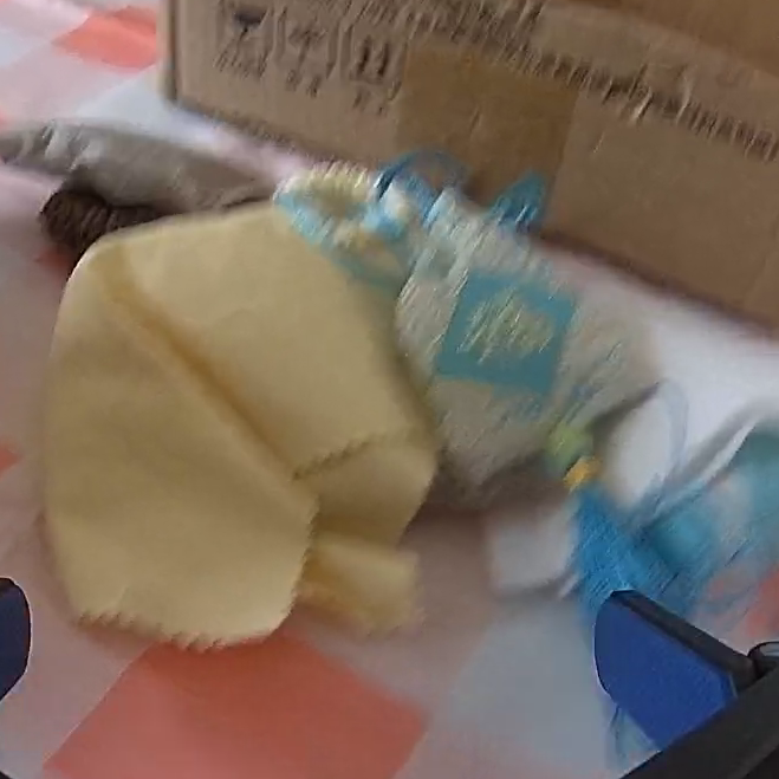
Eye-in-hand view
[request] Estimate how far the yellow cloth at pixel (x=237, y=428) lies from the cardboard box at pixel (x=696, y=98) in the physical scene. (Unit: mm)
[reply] about 161 mm
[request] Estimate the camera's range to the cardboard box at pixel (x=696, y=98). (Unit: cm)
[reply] about 22.7 cm
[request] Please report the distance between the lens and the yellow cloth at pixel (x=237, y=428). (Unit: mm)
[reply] about 187 mm
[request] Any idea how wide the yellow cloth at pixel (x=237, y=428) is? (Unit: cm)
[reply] about 8.5 cm
